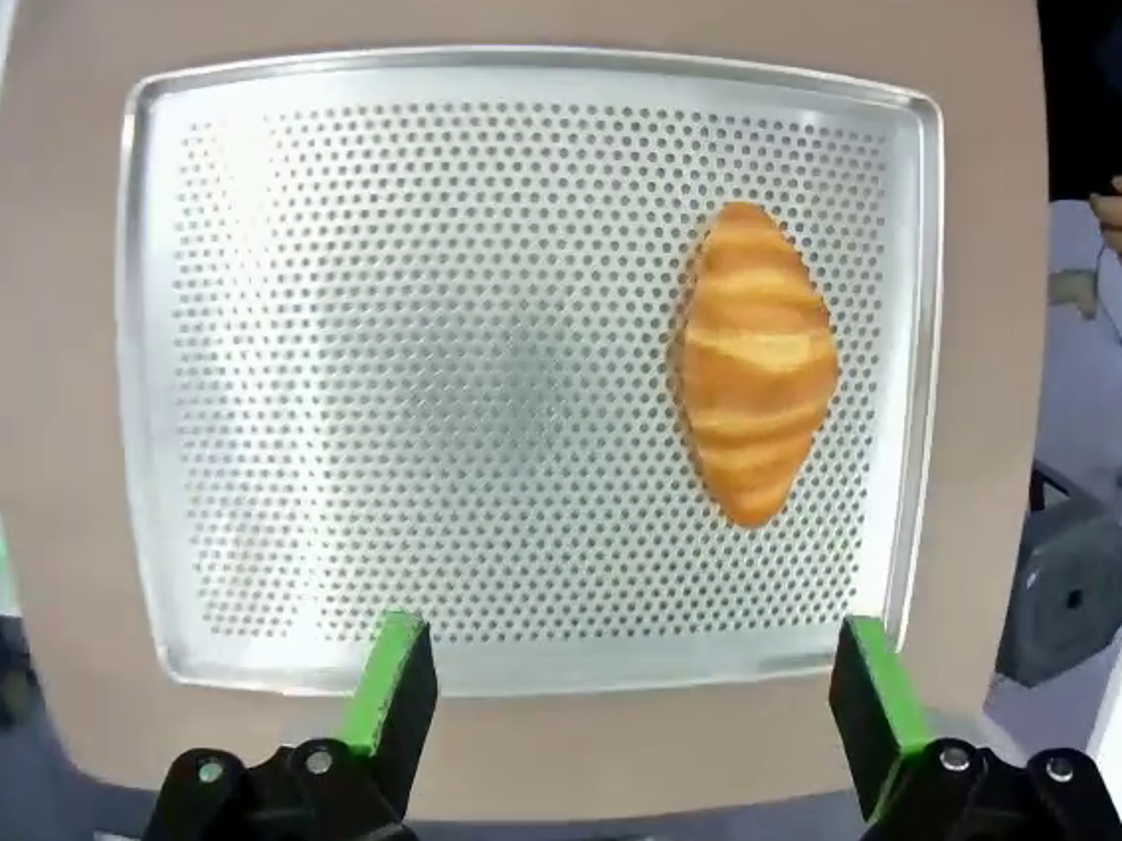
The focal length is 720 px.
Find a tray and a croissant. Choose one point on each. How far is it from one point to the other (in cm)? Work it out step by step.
Tray: at (396, 337), depth ≈ 31.4 cm
Croissant: at (752, 363), depth ≈ 28.9 cm
Gap across the image ≈ 15.7 cm
Depth gap = 31.4 - 28.9 = 2.5 cm
Straight-line distance = √(gap across the image² + depth gap²) = √(15.7² + 2.5²) = 15.9 cm
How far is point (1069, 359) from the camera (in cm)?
135.9
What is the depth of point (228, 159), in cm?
28.5
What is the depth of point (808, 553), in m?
0.362
